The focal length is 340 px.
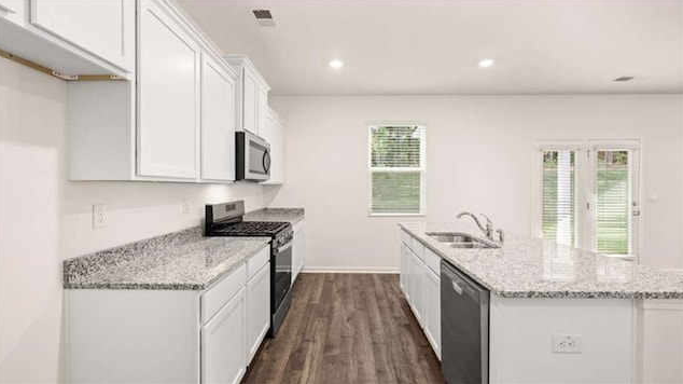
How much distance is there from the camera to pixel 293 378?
2278 millimetres

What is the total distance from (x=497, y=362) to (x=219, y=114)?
2217 millimetres

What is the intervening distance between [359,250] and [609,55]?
3.74 m

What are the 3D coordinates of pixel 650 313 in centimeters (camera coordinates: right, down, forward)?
(127, 50, 140)

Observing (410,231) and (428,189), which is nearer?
(410,231)

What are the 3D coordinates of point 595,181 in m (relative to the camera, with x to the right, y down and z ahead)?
(3.76, -0.15, 5.05)

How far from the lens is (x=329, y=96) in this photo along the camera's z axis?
16.6ft

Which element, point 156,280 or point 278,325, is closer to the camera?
point 156,280

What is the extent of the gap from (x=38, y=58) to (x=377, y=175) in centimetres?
425

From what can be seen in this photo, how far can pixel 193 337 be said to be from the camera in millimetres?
1505

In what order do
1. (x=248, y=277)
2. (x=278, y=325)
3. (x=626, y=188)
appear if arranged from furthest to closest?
(x=626, y=188) > (x=278, y=325) > (x=248, y=277)

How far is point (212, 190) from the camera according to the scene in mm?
3211

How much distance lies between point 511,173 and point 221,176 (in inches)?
168

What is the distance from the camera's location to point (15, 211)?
130 cm

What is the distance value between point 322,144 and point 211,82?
2.85m

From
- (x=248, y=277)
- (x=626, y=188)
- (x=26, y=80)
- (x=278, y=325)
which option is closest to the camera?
(x=26, y=80)

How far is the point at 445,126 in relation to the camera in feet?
16.6

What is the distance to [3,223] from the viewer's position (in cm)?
127

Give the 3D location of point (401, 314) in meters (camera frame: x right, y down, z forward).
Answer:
(0.59, 1.21, 3.37)

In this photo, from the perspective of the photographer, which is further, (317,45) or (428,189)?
(428,189)

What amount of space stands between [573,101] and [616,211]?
1.74 m

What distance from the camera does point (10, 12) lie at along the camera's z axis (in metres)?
0.93

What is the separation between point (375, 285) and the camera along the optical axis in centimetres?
440
